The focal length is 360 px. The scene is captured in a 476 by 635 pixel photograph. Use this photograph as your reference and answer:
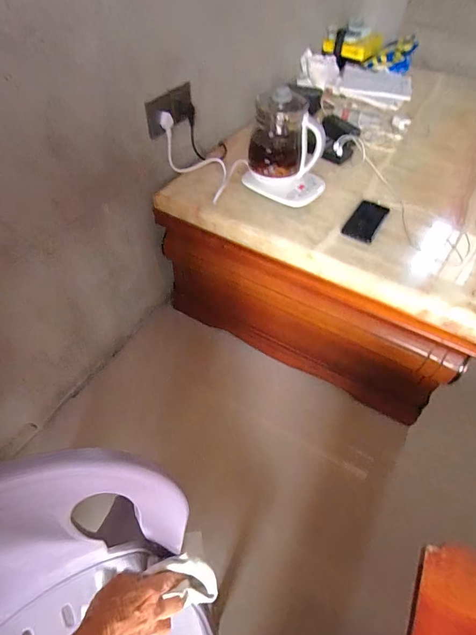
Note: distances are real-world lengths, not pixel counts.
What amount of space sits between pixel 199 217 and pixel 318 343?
48.0 centimetres

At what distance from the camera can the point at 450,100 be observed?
1.436 m

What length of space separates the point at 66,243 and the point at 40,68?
0.336 meters

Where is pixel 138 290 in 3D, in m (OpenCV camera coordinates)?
(-0.318, -0.087, 1.159)

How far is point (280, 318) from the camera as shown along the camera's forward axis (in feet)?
3.437

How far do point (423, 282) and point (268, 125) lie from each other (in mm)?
513

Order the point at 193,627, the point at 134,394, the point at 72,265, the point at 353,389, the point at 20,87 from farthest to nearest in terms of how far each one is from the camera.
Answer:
the point at 134,394 > the point at 353,389 > the point at 72,265 > the point at 20,87 > the point at 193,627

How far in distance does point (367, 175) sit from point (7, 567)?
1.119 m

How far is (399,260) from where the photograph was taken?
0.835 meters

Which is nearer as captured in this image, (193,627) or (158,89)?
(193,627)

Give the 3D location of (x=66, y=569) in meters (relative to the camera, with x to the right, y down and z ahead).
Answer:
(-0.237, 0.347, 0.500)

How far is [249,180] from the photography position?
0.964m

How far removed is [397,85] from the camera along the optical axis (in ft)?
4.842

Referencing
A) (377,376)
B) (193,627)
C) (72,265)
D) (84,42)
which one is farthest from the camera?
(377,376)

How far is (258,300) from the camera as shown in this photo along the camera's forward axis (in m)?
1.052

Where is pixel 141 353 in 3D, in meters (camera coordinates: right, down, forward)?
(-0.353, 0.131, 1.329)

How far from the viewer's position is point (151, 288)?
121.1cm

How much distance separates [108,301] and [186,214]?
1.123 feet

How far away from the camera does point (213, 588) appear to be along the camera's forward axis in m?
0.488

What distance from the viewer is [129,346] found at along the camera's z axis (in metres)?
1.314

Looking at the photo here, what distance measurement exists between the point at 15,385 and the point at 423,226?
1059 mm

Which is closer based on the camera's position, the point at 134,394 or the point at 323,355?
the point at 323,355

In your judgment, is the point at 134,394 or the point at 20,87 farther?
the point at 134,394
